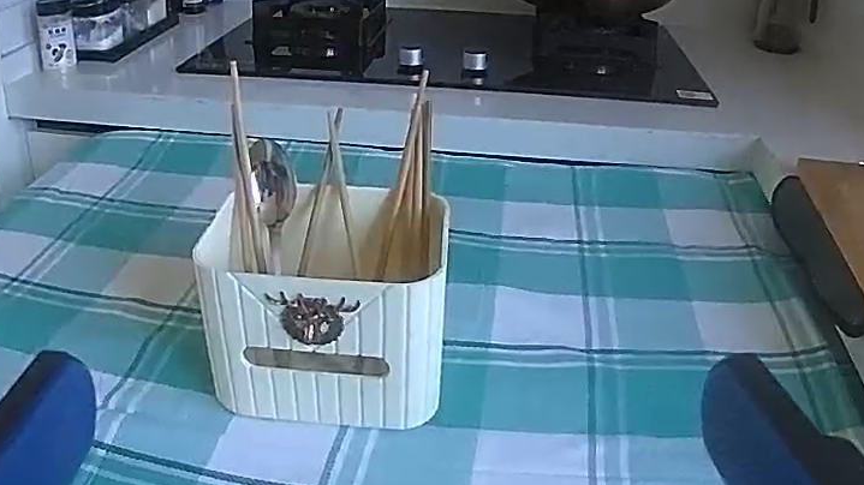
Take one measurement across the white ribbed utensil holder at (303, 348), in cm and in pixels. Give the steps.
Physical span: about 15.7 cm
Opposite edges: (202, 310), (443, 311)
Span in the image = sqrt((443 - 202)^2 + (311 - 310)^2) = 241 px
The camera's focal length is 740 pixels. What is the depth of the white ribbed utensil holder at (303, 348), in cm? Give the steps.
Distance = focal length * physical span / span in the image = 740 * 15.7 / 241 = 48.2 cm
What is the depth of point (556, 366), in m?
0.549
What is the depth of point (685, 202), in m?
0.792
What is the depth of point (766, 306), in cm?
60.3
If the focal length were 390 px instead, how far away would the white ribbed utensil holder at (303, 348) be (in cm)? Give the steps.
Distance = focal length * physical span / span in the image = 390 * 15.7 / 241 = 25.4 cm
